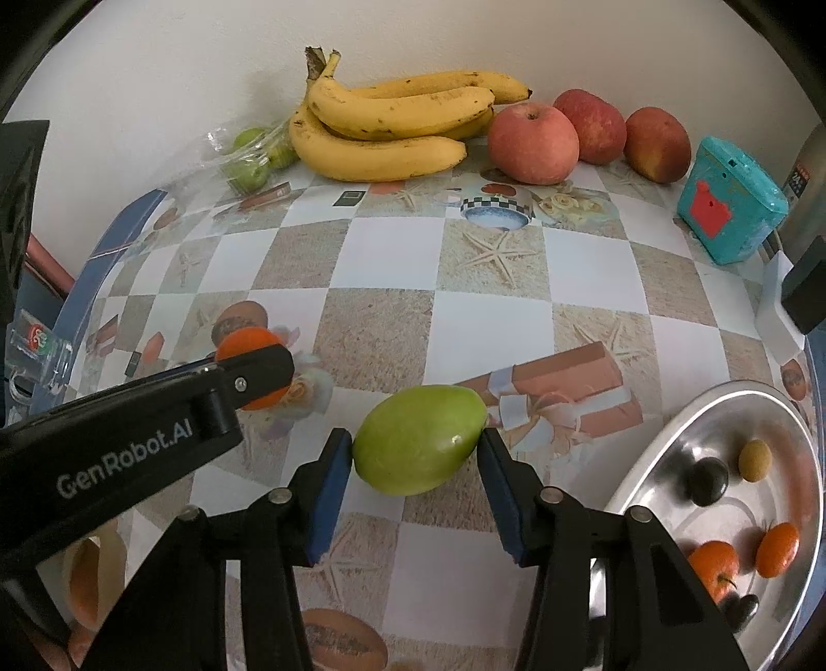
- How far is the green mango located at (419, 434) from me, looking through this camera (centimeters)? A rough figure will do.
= 11
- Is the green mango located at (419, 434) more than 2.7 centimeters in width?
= yes
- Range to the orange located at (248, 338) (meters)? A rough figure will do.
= 0.13
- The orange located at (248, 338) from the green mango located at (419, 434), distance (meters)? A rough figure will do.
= 0.09
